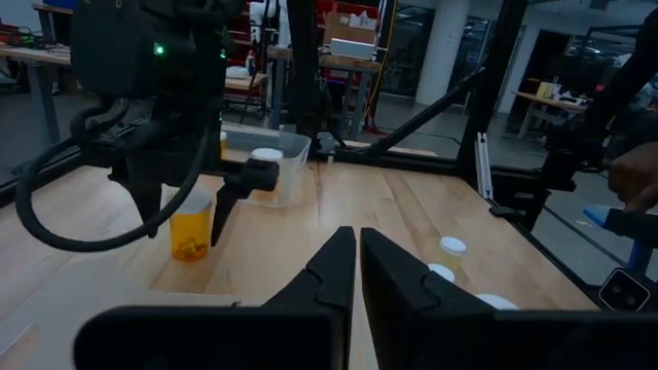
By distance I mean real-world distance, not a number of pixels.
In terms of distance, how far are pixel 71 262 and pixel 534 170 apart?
3.076 feet

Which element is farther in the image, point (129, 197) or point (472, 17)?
point (472, 17)

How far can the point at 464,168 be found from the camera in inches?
30.66

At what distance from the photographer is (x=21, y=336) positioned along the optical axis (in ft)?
0.84

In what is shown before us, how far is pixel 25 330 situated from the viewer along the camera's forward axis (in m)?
0.26

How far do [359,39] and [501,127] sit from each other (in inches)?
125.66

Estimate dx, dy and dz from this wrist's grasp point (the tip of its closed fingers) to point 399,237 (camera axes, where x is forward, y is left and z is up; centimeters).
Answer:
(37.6, -8.9, -5.3)

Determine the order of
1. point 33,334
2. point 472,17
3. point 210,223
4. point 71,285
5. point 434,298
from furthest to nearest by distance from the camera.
point 472,17
point 210,223
point 71,285
point 33,334
point 434,298

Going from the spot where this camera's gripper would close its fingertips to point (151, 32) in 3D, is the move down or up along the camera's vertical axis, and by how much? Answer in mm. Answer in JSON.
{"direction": "up", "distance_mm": 127}

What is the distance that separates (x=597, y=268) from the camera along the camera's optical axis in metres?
2.22

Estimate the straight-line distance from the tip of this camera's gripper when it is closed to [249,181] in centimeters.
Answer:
23.2

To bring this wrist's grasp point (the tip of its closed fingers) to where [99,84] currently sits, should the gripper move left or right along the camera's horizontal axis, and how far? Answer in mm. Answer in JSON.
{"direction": "left", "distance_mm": 170}

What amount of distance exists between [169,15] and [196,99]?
0.07m

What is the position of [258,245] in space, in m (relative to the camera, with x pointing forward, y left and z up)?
(0.418, 0.092, -0.071)

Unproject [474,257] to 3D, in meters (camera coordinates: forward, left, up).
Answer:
(0.469, -0.202, -0.097)

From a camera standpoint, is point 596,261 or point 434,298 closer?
point 434,298

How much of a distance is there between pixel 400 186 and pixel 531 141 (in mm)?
4621

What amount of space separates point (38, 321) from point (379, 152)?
652mm

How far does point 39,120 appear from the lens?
101.51 inches

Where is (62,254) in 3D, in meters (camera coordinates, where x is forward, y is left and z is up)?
(0.346, 0.284, -0.069)

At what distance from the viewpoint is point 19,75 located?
388.2 cm

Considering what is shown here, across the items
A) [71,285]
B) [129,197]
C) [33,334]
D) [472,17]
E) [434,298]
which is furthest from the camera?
[472,17]

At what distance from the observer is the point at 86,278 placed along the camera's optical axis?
32.0 centimetres

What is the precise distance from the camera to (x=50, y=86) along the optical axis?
8.404 ft

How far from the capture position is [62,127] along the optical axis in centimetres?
297.1

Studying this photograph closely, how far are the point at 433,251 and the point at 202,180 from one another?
37.3 centimetres

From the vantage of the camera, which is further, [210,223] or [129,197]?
[129,197]
